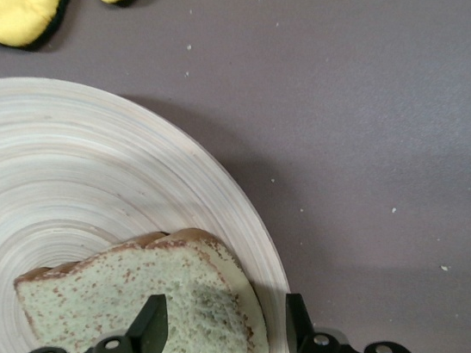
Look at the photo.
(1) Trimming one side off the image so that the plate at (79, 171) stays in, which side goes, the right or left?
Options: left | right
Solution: right
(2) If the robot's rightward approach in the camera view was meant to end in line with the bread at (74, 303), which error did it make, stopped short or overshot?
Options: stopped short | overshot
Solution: overshot
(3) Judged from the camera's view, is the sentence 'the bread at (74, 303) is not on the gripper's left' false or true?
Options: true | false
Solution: false
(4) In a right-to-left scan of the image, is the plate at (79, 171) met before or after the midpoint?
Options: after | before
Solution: after
